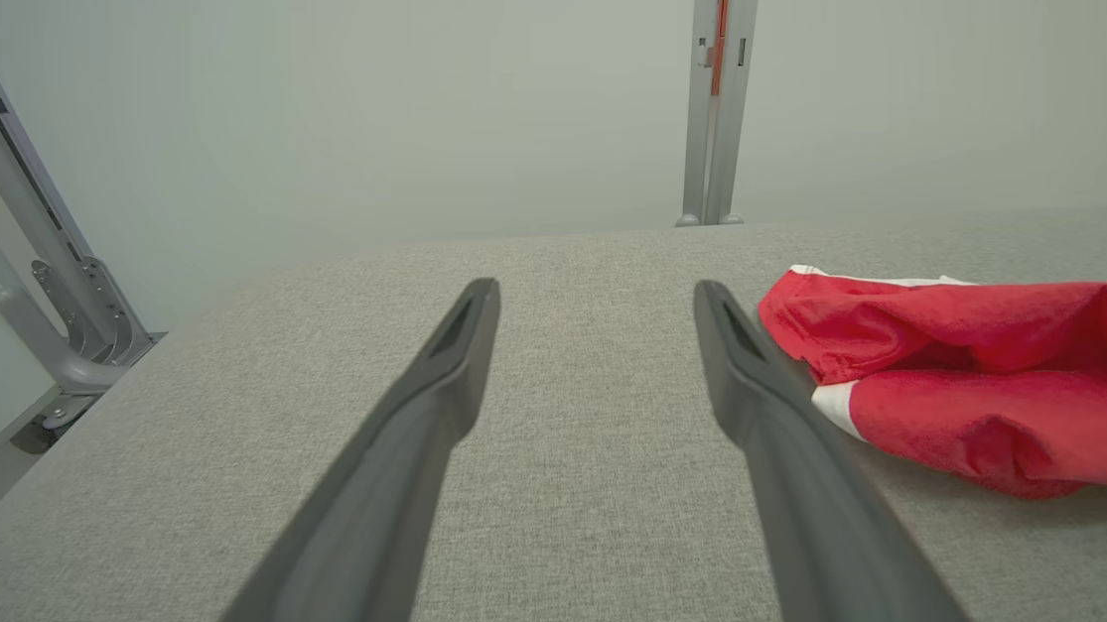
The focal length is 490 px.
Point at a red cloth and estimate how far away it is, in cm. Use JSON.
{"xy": [1038, 385], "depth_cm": 20.6}
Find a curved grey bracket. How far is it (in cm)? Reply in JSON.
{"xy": [85, 377], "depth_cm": 75.1}
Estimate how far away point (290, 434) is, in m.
0.267
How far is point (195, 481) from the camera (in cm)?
24.5
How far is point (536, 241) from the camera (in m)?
0.453
